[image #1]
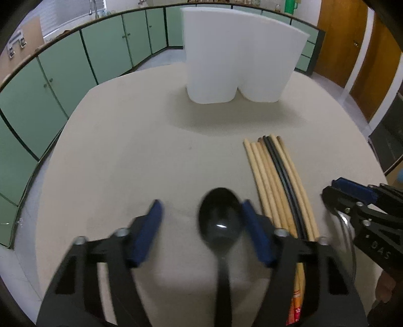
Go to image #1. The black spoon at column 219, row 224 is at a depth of 10.8 cm.
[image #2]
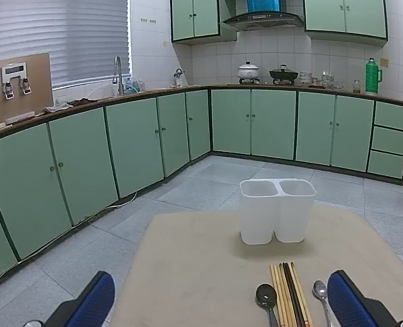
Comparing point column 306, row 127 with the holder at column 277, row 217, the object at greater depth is point column 306, row 127.
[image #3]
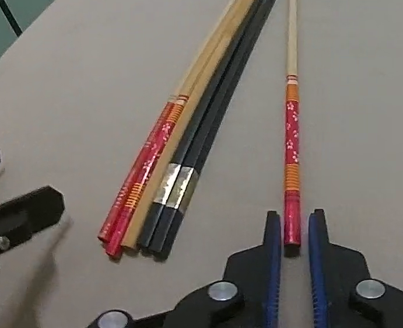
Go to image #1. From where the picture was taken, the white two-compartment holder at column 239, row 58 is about 12.4 cm away.
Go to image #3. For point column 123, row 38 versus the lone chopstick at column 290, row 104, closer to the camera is the lone chopstick at column 290, row 104.
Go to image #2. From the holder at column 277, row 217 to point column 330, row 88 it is 211.6 cm.
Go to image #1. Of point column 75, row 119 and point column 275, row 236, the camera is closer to point column 275, row 236.
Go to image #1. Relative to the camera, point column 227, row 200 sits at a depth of 11.9 cm.
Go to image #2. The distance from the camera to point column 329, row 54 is 239.0 cm.
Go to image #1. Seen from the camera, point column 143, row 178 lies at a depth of 13.1 cm.
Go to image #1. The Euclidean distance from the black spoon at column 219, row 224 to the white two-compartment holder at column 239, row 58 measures 15.2 cm.
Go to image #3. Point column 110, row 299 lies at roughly 12.8 cm from the camera.
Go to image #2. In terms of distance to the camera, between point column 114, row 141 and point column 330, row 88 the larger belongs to point column 330, row 88.
